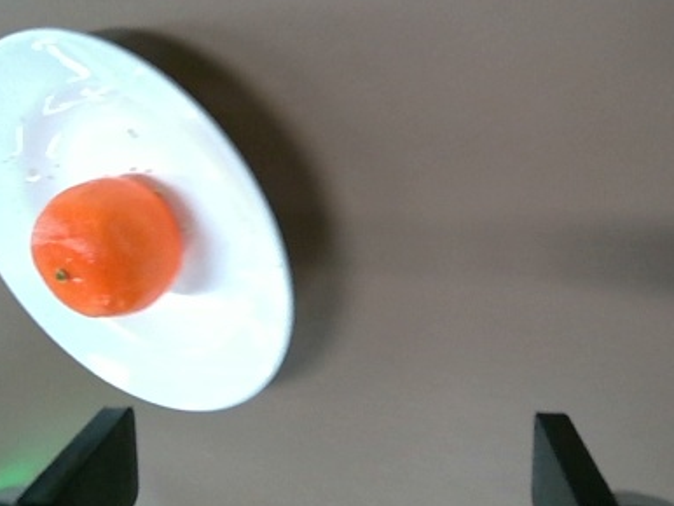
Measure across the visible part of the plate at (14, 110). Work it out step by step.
True span ≈ 21.3 cm
Edges: (2, 39), (243, 401)
Span in the image = √((243 − 2)² + (401 − 39)²) = 435 px
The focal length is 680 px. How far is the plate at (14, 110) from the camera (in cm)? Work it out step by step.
Depth = focal length × true span / span in the image = 680 × 21.3 / 435 = 33.3 cm
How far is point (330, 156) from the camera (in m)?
0.309
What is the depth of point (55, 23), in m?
0.347
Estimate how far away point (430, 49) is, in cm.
26.8
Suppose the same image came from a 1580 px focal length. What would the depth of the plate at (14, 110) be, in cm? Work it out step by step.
Depth = focal length × true span / span in the image = 1580 × 21.3 / 435 = 77.4 cm
